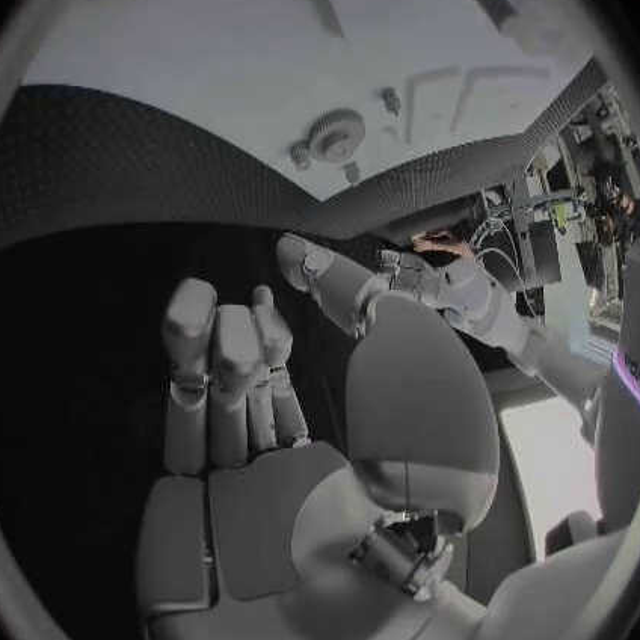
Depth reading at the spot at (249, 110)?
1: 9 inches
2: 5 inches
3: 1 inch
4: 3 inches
2
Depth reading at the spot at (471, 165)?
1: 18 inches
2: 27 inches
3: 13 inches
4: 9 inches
3
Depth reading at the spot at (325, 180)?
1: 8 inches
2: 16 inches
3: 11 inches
3
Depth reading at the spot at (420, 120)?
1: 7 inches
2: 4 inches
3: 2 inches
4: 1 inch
1
